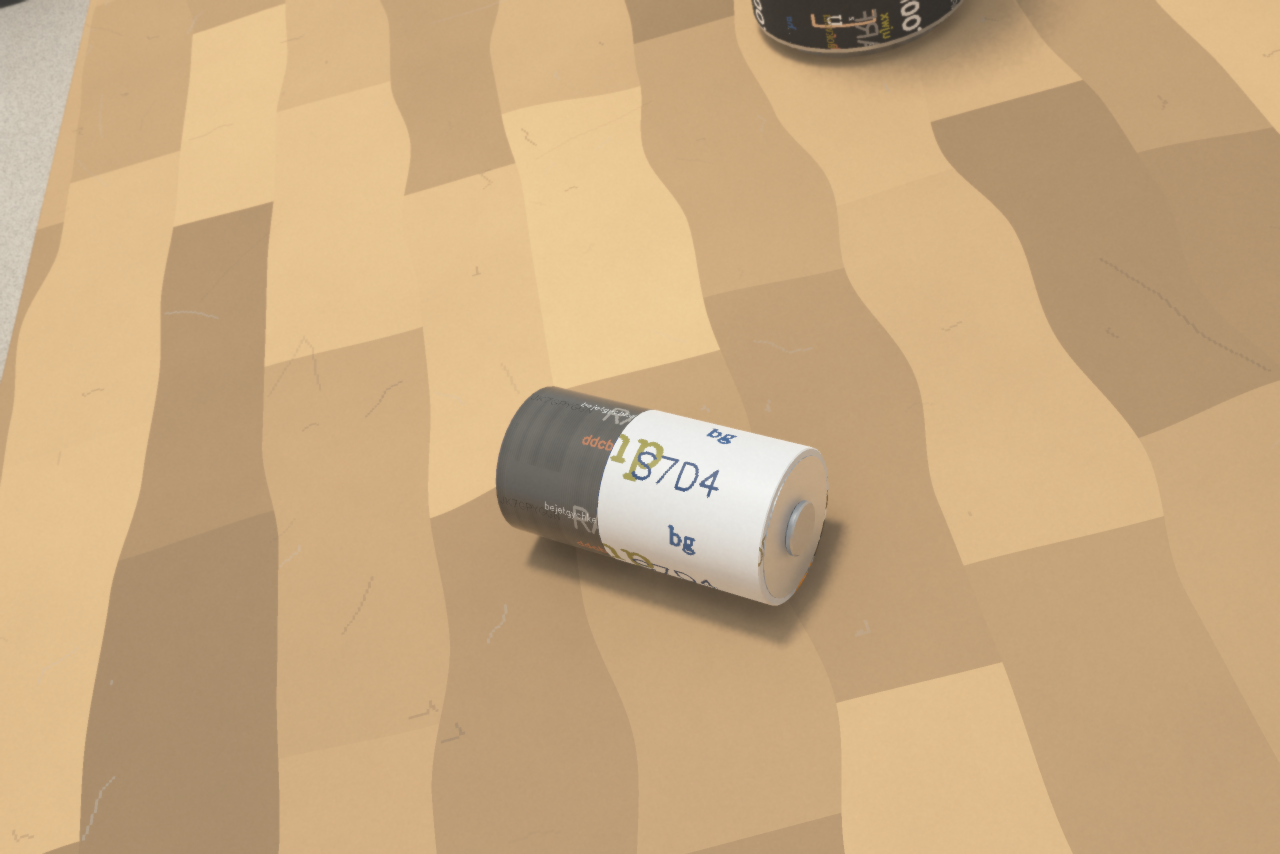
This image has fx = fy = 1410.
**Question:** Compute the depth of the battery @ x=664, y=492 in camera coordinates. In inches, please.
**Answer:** 8.8 in

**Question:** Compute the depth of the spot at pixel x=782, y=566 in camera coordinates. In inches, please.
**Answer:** 8.8 in

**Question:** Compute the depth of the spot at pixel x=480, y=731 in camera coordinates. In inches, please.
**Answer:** 9.0 in

